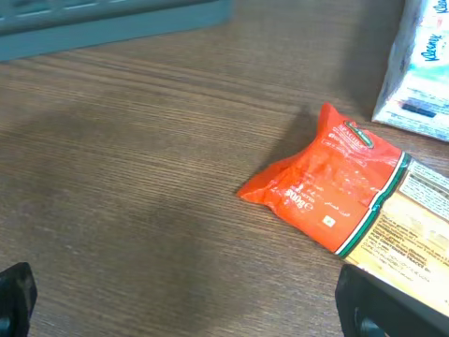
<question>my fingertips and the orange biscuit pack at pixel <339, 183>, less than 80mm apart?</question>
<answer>no</answer>
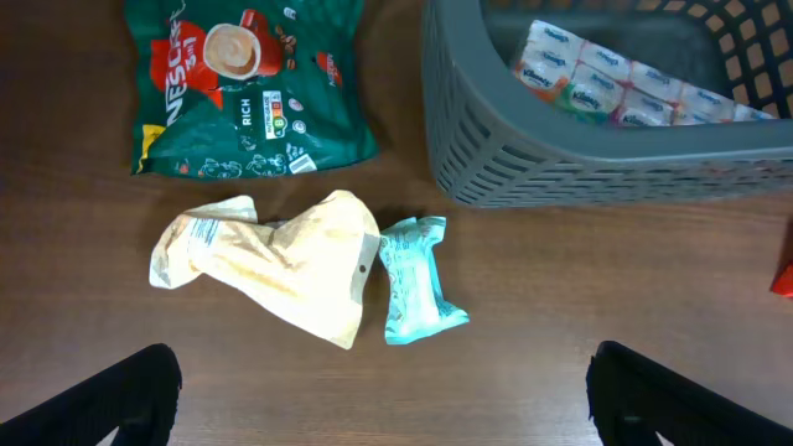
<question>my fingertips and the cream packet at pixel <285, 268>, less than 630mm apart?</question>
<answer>yes</answer>
